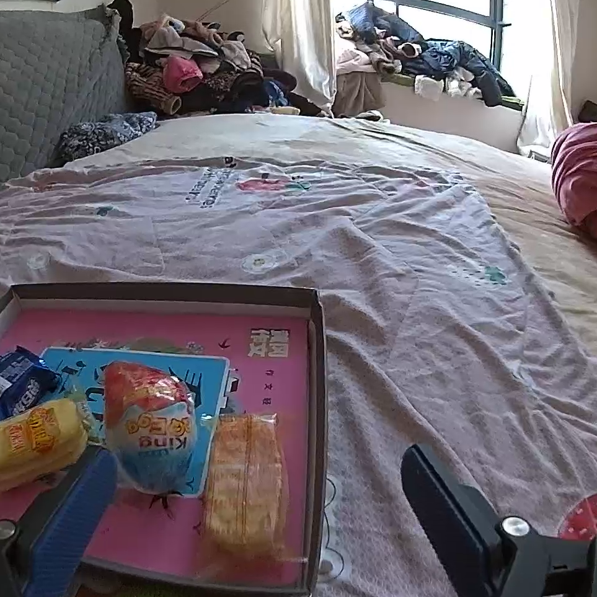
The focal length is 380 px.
Before the grasp: does the orange wafer pack fit within a 9.5 cm grip aperture?
Answer:
Yes
How far does the bedspread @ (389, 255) sit from the shallow box @ (318, 331)? Roughly is fine. Reply in plain English.
Answer:
The distance is about 16 cm.
Report the depth value at the orange wafer pack. Roughly is fine. Reply in plain English.
Answer:
Somewhere near 18 cm.
Which one is closer to the lens, the bedspread or the egg-shaped toy packet, in this image? Reply in plain English.
Answer:
The egg-shaped toy packet is nearer.
